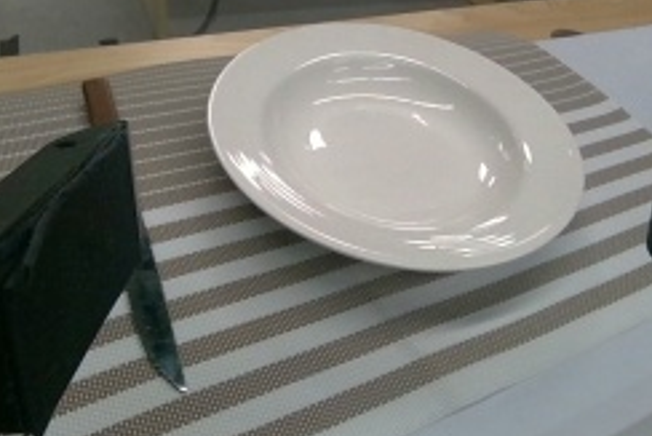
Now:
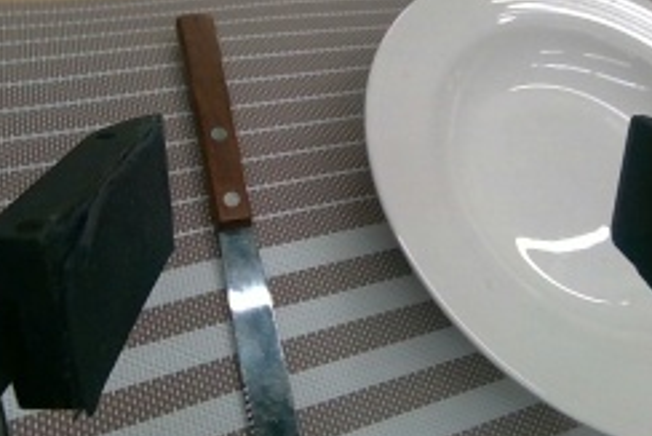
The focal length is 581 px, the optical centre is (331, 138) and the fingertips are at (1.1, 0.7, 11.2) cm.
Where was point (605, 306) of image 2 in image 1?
[417, 224]
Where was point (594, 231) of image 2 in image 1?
[404, 181]
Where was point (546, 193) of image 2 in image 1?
[366, 163]
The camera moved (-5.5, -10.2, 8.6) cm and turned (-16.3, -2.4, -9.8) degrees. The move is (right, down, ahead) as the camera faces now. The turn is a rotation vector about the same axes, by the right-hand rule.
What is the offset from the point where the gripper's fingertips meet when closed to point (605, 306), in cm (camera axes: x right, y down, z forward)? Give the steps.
Same point in image 1: (417, 224)
Lens distortion: small
Corrected for the turn = (417, 224) rotated by (16.3, 2.4, 9.8) degrees = (440, 74)
Shift in y = 74 - 306 = -232 px
Pixels from centre = 74 - 138 = -64 px
Depth = (focal length · move down - pixels from centre · move ahead) / shift = (581 · (-10.2) - (-64) · 8.6) / (-232) = (-5926.2 - (-550.4)) / (-232) = -5375.8 / (-232) = 23.2 cm
Right of the camera = (x - centre x) · depth / focal length = (605 - 331) · 23.2 / 581 = 10.9 cm
Down from the camera = (y - centre y) · depth / focal length = (306 - 138) · 23.2 / 581 = 6.7 cm
Offset = (right, down, depth) - fingertips = (10.9, 6.7, 23.2) - (1.1, 0.7, 11.2) = (9.8, 6.0, 12.0) cm
Would closing now pinch that exact spot? no
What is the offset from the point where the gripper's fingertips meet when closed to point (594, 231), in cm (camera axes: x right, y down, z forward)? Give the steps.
Same point in image 1: (404, 181)
Lens distortion: small
Corrected for the turn = (404, 181) rotated by (16.3, 2.4, 9.8) degrees = (436, 29)
Shift in y = 29 - 231 = -202 px
Pixels from centre = 29 - 138 = -109 px
Depth = (focal length · move down - pixels from centre · move ahead) / shift = (581 · (-10.2) - (-109) · 8.6) / (-202) = (-5926.2 - (-937.4)) / (-202) = -4988.8 / (-202) = 24.7 cm
Right of the camera = (x - centre x) · depth / focal length = (594 - 331) · 24.7 / 581 = 11.2 cm
Down from the camera = (y - centre y) · depth / focal length = (231 - 138) · 24.7 / 581 = 4.0 cm
Offset = (right, down, depth) - fingertips = (11.2, 4.0, 24.7) - (1.1, 0.7, 11.2) = (10.1, 3.3, 13.5) cm
Would closing now pinch that exact spot? no
